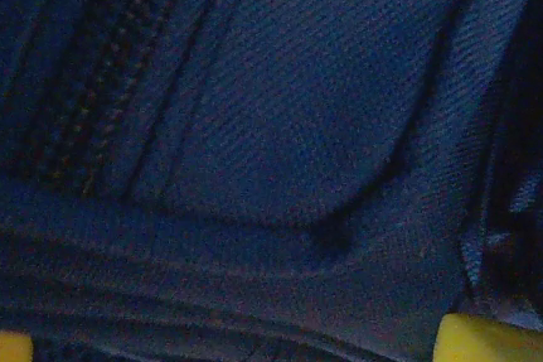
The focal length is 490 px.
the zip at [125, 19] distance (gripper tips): 6 cm
